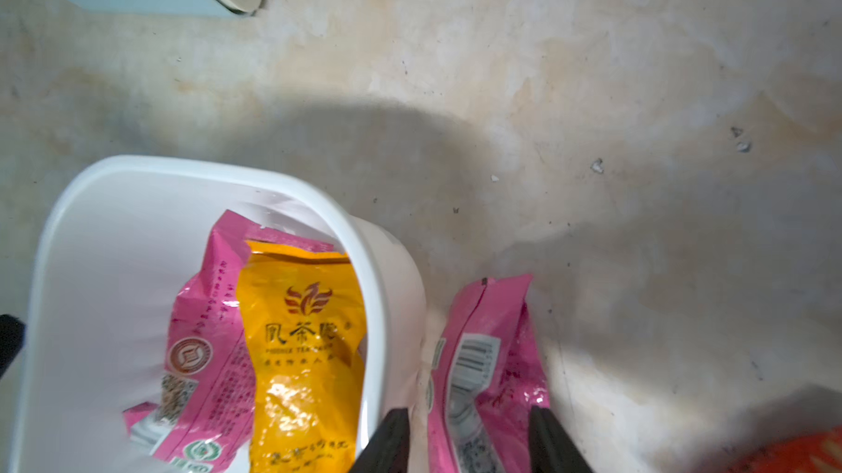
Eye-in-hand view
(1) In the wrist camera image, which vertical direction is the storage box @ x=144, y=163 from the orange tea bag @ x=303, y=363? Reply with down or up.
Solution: up
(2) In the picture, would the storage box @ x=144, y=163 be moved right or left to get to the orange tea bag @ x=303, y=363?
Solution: right
